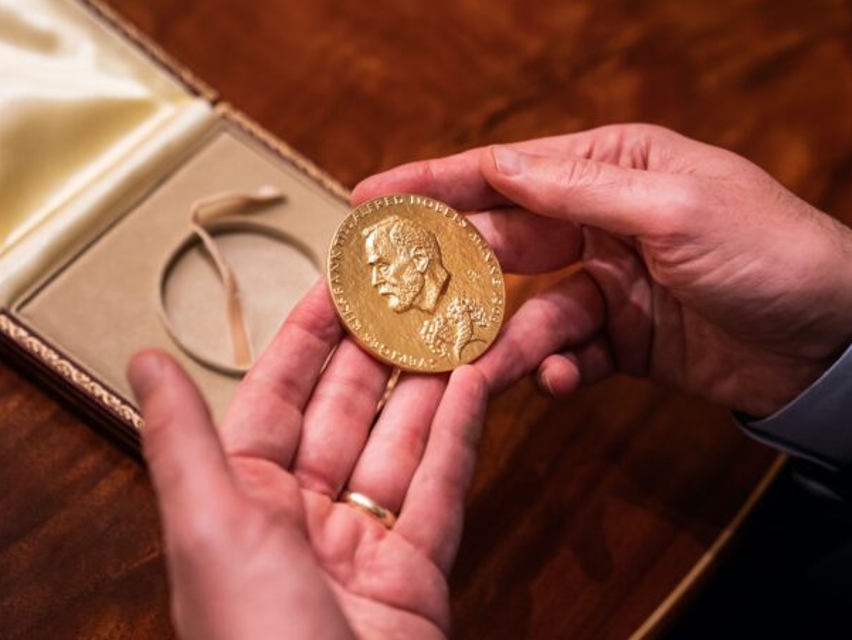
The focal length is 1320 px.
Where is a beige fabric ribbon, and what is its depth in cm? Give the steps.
Position in the image: (223, 268)
Edge pixels: (227, 192), (237, 365)
Apparent span = √((237 - 227)² + (365 - 192)²) = 173 px
Physical span ≈ 6.5 cm
Depth = focal length · physical span / apparent span = 1320 · 6.5 / 173 = 49.6 cm
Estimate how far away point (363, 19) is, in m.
0.574
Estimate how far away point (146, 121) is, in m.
0.513
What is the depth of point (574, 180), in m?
0.457
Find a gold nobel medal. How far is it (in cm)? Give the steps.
Position in the image: (416, 283)
Edge pixels: (350, 214), (482, 352)
Apparent span = √((482 - 350)² + (352 - 214)²) = 191 px
Physical span ≈ 6.7 cm
Depth = focal length · physical span / apparent span = 1320 · 6.7 / 191 = 46.3 cm
